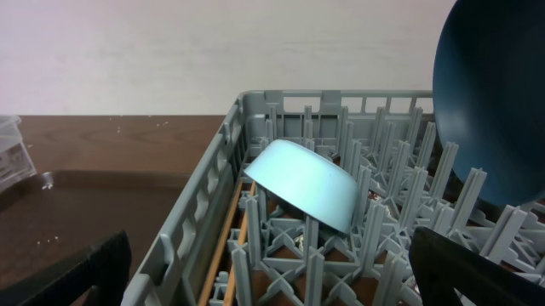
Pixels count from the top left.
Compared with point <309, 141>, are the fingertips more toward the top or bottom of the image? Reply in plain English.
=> The fingertips are nearer the bottom of the image than point <309, 141>.
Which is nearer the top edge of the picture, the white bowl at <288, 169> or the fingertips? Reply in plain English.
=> The white bowl at <288, 169> is nearer the top of the picture than the fingertips.
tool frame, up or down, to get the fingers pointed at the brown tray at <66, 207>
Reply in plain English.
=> In the gripper's own frame, pointing straight at the brown tray at <66, 207> requires the gripper to move down.
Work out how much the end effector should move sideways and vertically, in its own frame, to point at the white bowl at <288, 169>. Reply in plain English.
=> The in-plane displacement from the gripper axis to the white bowl at <288, 169> amounts to 1.5 cm to the right and 4.1 cm down.
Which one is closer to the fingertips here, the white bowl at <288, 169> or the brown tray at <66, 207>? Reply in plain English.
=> Considering the white bowl and the brown tray at <66, 207>, the one nearest the gripper tips turns out to be the white bowl.
